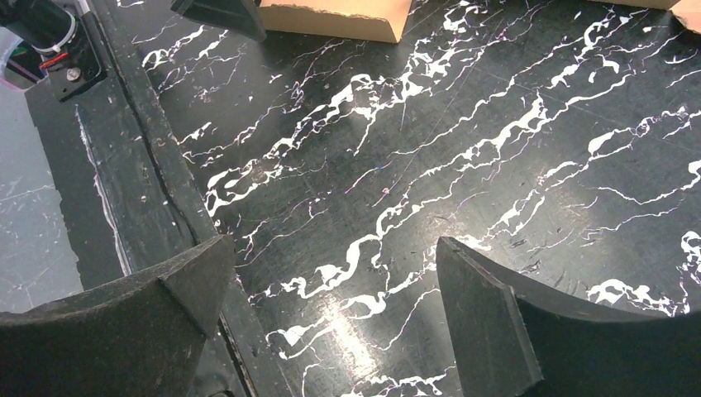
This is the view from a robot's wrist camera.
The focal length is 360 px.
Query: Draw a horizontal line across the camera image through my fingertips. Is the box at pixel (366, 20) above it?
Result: yes
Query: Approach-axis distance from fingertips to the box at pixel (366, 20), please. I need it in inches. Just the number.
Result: 10.9
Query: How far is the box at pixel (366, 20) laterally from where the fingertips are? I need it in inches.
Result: 1.0 to the right
